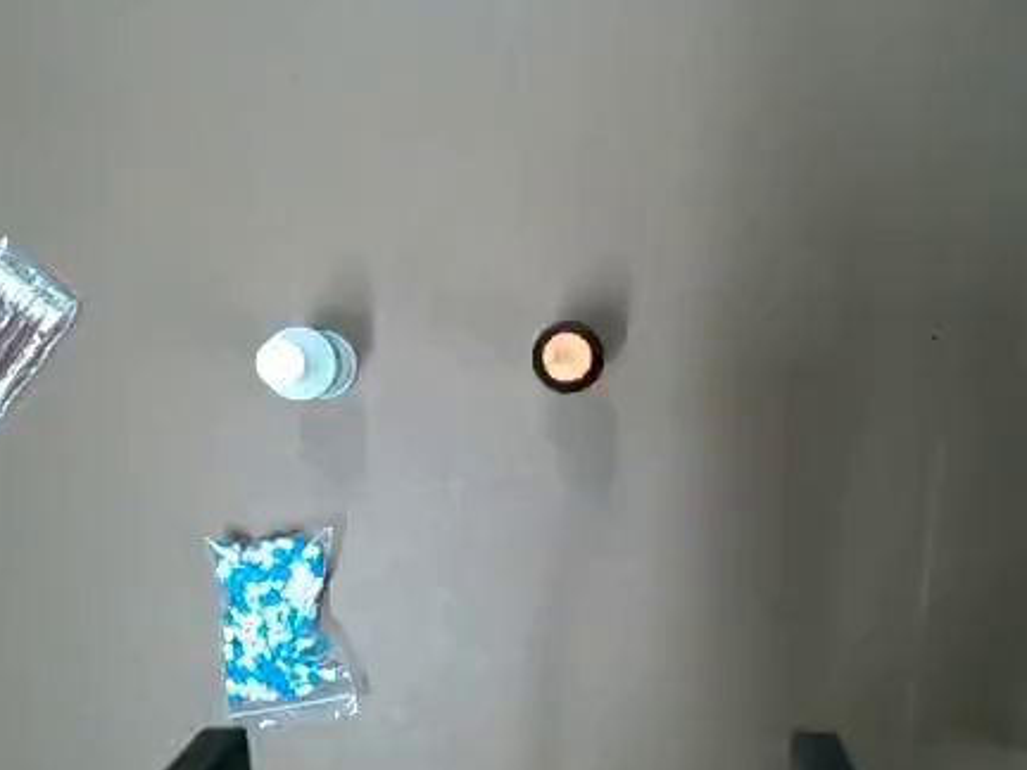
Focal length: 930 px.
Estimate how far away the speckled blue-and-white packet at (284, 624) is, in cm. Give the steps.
Actual span ≈ 12.7 cm
Opposite edges: (276, 537), (293, 712)
Apparent span = sqrt((293 - 276)^2 + (712 - 537)^2) = 176 px
Distance = focal length * actual span / apparent span = 930 * 12.7 / 176 = 67.1 cm
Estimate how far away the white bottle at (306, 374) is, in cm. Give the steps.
Actual span ≈ 4.4 cm
Opposite edges: (306, 329), (306, 400)
Apparent span = 400 - 329 = 71 px
Distance = focal length * actual span / apparent span = 930 * 4.4 / 71 = 57.6 cm
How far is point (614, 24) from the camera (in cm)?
62.3
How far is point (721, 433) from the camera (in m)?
0.644
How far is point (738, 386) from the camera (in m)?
0.641
